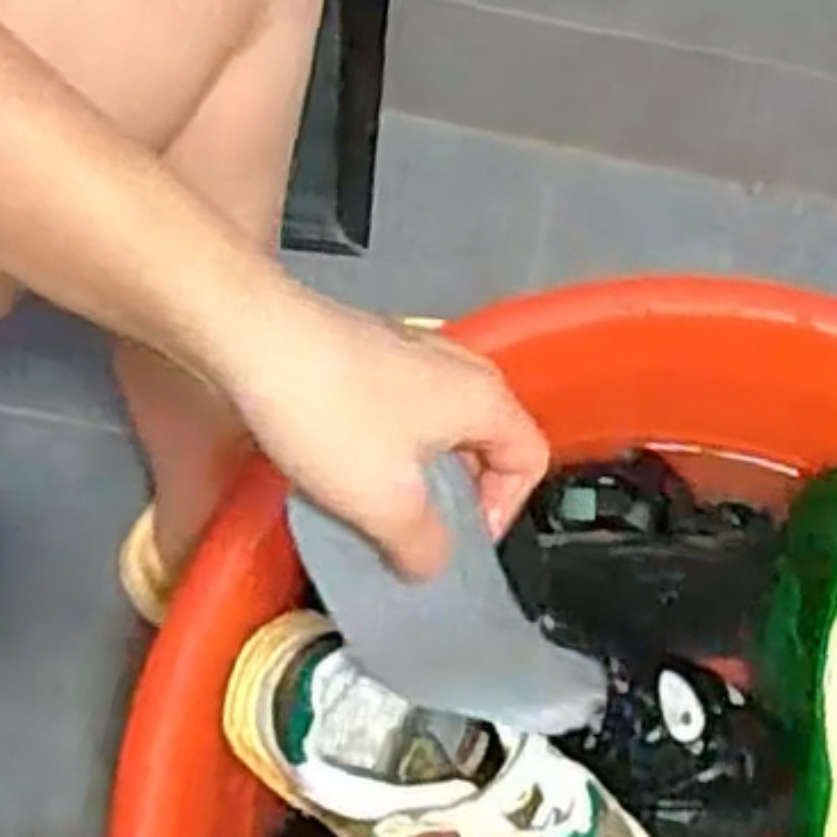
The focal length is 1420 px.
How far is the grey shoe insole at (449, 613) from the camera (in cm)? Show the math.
Edges: (290, 500), (602, 713)
Actual size ≈ 13.4 cm
Size in pixels = √((602 − 290)² + (713 − 500)²) = 378 px
Depth = focal length × actual size / size in pixels = 1420 × 13.4 / 378 = 50.3 cm
